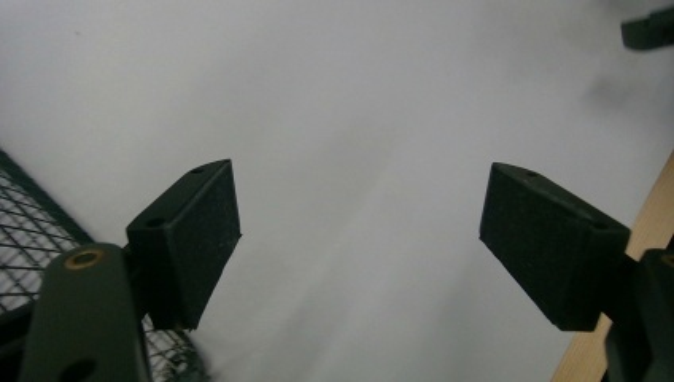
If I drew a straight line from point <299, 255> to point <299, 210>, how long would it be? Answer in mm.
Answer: ~26 millimeters
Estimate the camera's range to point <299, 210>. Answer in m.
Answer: ~0.207 meters
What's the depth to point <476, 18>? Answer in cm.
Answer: ~24.9 centimeters
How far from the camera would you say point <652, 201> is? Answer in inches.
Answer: ~8.2 inches
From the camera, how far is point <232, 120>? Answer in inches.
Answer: ~8.8 inches
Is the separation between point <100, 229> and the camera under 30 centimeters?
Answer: yes
